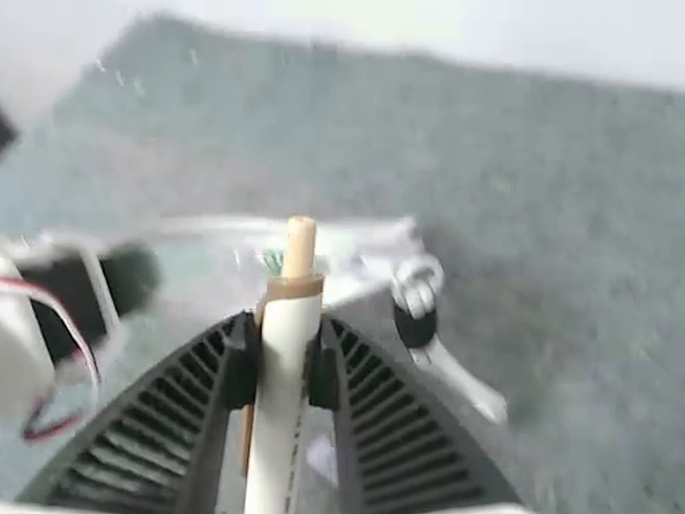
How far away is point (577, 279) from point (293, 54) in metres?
0.434

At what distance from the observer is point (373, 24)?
63.9 cm

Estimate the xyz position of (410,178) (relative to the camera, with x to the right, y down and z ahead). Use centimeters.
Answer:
(6.1, -7.1, 53.9)

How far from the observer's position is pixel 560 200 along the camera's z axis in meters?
0.483

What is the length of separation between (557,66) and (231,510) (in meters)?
0.481

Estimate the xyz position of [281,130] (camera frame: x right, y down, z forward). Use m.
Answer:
(-0.065, -0.135, 0.634)

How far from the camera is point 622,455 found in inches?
14.23

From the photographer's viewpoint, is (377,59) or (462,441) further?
(377,59)

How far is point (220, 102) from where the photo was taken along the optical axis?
2.273ft

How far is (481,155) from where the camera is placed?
536 millimetres

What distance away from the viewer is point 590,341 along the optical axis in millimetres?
407

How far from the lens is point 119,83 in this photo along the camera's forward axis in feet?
2.550

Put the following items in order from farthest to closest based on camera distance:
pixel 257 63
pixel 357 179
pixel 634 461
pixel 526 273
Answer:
pixel 257 63 > pixel 357 179 > pixel 526 273 > pixel 634 461

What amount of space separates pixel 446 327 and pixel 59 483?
1.235 ft

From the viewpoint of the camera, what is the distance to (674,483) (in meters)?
0.346

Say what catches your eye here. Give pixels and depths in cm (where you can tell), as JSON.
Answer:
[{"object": "pencil", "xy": [285, 315], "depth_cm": 12.5}, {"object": "pouch", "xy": [191, 240]}]

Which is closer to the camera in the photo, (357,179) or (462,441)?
(462,441)

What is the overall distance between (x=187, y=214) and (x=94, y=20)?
46.6 cm
